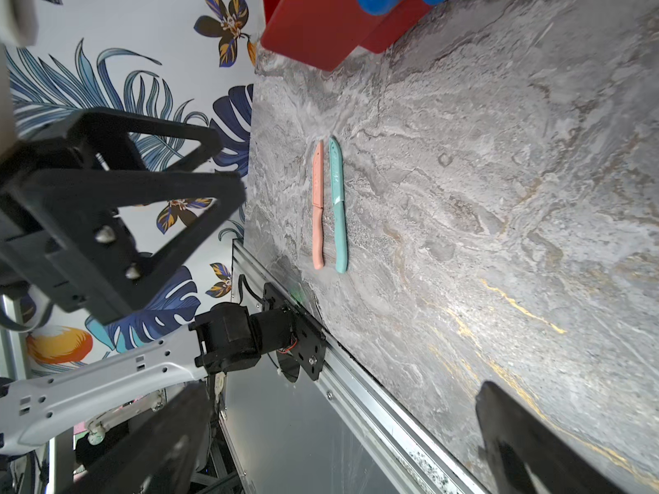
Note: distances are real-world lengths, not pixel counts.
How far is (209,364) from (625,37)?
0.480 m

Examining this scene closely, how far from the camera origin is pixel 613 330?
0.165 m

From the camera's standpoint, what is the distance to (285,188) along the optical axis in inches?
19.18

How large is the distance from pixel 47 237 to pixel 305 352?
356 millimetres

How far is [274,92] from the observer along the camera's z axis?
49.6cm

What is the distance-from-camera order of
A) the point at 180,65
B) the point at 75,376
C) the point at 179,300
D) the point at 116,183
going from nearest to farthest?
the point at 116,183 < the point at 75,376 < the point at 180,65 < the point at 179,300

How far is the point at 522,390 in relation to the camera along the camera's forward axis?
20.9cm

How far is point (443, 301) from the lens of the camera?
0.844 feet

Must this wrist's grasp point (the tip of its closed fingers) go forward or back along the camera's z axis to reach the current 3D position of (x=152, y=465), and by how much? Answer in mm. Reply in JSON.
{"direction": "back", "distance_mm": 25}

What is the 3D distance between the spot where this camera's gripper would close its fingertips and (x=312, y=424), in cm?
41.6

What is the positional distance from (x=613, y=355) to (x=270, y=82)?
565mm

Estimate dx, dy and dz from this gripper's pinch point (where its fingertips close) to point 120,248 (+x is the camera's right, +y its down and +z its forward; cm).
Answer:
(-11.0, -4.8, 4.9)

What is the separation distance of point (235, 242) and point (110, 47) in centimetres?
39.5

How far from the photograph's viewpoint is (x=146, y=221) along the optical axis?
0.579 metres

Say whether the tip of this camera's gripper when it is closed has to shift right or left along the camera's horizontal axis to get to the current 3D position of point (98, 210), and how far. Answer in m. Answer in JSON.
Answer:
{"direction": "left", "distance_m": 0.113}

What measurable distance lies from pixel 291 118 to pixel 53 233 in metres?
0.386

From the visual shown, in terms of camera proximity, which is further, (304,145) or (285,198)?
(285,198)

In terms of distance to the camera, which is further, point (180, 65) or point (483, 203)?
point (180, 65)

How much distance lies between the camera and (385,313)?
318mm

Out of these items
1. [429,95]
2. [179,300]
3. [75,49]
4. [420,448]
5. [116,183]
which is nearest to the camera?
[116,183]

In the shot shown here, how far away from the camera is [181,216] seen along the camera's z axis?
2.012 ft

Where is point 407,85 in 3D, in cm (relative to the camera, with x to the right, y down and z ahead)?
(8.0, -15.3, 27.4)

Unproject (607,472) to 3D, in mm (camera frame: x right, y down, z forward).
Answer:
(181, 136, 172)

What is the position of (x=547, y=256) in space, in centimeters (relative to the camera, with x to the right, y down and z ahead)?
(15.7, 0.6, 19.0)

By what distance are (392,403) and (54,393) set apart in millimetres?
378

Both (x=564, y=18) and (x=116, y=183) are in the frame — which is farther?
(x=564, y=18)

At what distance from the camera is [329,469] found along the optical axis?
42.0 cm
